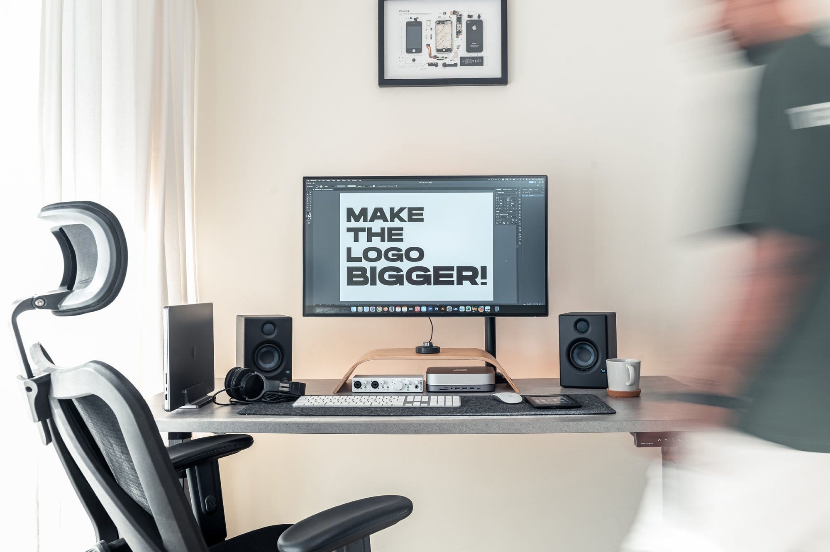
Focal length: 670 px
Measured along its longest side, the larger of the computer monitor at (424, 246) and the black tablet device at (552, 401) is the computer monitor.
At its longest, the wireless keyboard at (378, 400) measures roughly 0.43m.
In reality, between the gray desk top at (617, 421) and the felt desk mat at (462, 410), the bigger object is the gray desk top.
